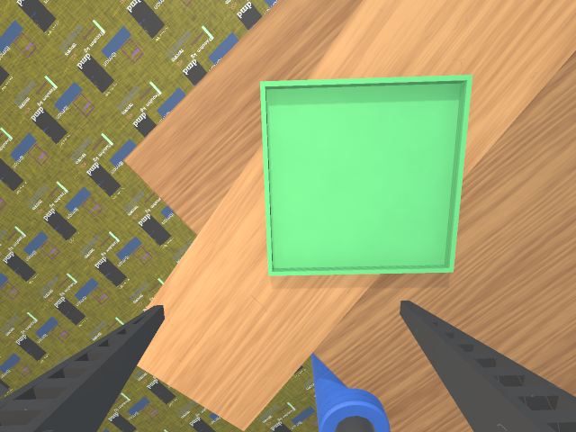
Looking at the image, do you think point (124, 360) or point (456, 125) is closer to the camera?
point (124, 360)

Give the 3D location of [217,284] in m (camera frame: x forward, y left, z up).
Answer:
(0.323, 0.085, -0.083)

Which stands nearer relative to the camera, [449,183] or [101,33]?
[449,183]

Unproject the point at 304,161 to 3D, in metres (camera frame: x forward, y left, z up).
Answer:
(0.291, -0.018, 0.059)

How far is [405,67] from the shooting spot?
0.28 metres

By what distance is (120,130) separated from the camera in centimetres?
111.1

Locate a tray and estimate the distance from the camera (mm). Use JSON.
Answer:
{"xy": [364, 174], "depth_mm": 293}

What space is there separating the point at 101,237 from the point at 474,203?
1.38 metres

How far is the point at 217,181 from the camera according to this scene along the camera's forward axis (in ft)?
0.99

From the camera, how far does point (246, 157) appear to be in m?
0.29

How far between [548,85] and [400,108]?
0.15m

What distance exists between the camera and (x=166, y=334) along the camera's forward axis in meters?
0.34

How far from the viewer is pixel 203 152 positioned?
295 mm

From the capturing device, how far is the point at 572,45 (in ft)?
0.88

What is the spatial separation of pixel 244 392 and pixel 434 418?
0.26 meters

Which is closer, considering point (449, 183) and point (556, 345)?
point (449, 183)

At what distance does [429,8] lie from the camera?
0.26 meters

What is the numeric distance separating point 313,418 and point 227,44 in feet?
5.82
